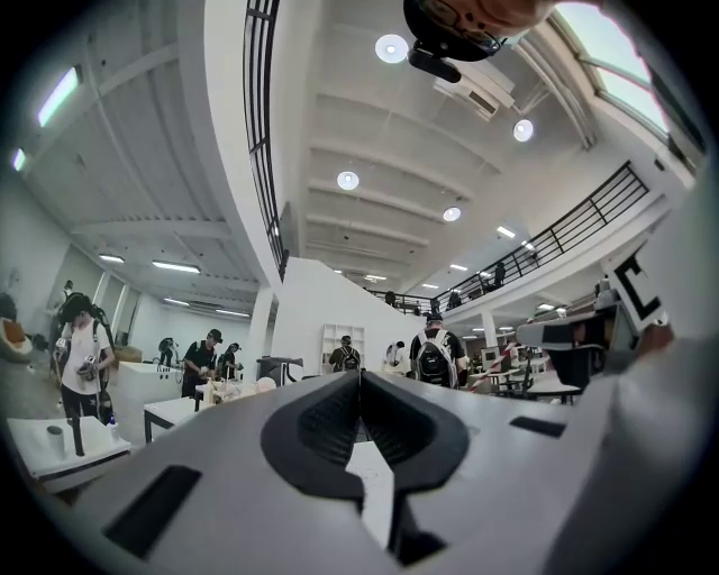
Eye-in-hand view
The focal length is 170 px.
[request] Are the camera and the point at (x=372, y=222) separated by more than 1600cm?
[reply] No
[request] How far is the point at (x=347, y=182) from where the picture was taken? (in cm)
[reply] Roughly 393.8cm
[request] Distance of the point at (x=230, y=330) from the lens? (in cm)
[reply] Roughly 531.9cm
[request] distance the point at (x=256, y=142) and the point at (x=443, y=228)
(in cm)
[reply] Roughly 759.5cm
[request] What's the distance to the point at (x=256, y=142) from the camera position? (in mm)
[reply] Roughly 1622mm
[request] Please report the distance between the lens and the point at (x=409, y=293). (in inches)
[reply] Roughly 434.6in
